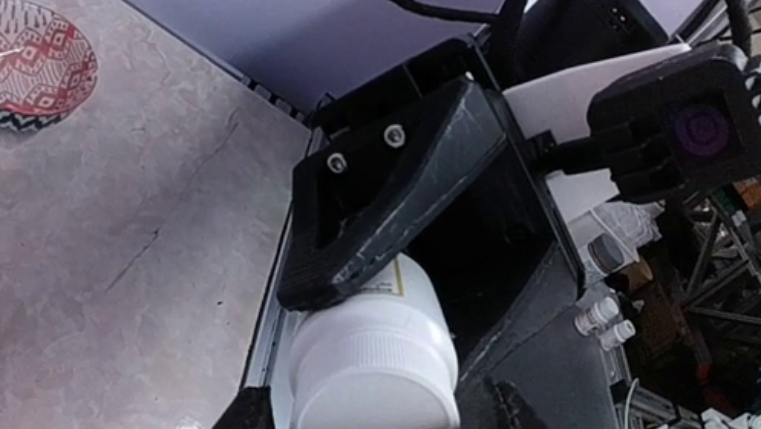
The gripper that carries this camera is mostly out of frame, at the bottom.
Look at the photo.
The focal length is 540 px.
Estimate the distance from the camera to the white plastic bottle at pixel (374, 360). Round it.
8 cm
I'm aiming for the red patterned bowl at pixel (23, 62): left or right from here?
left
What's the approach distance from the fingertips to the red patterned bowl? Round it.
30 cm
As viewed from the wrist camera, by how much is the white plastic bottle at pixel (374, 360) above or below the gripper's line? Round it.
2 cm up
